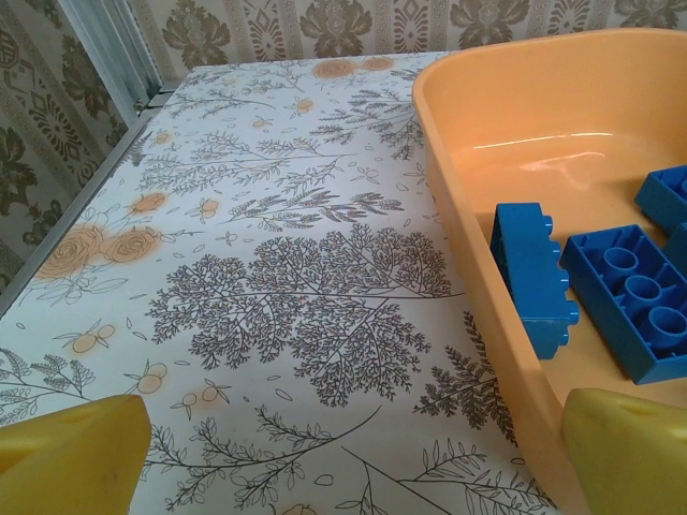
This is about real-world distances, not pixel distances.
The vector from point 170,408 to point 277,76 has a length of 31.2 cm.
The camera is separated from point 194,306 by 21.6 cm.
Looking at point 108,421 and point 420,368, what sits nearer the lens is point 108,421.
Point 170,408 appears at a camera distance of 18.0 cm.
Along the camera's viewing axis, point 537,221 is 18.3 cm out.
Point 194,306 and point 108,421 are 14.0 cm apart.
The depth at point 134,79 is 42.7 cm.
